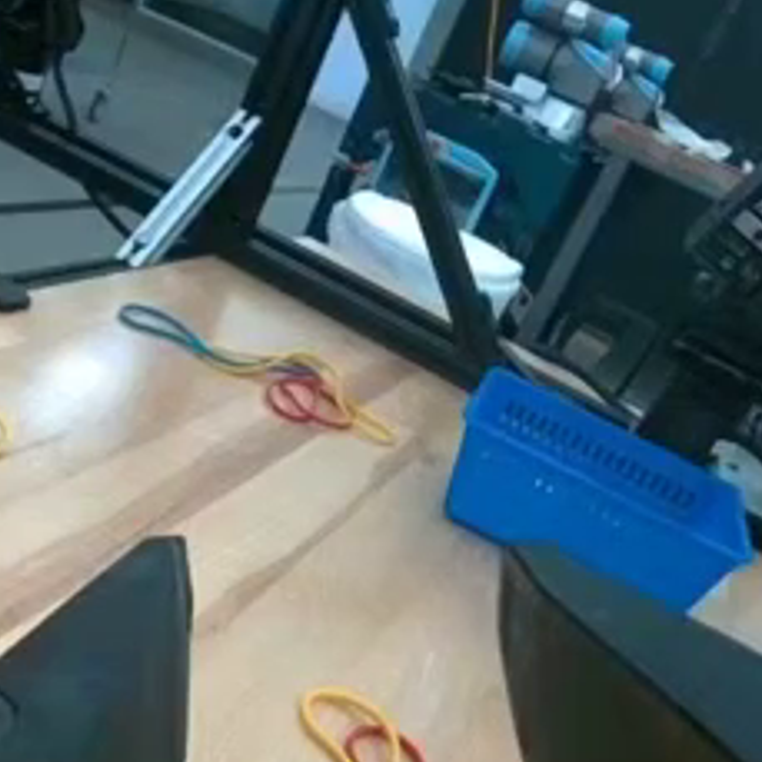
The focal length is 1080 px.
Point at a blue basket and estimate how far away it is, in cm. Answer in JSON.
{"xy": [567, 484], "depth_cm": 52.2}
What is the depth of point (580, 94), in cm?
267.9
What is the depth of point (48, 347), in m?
0.56
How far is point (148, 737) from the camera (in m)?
0.08
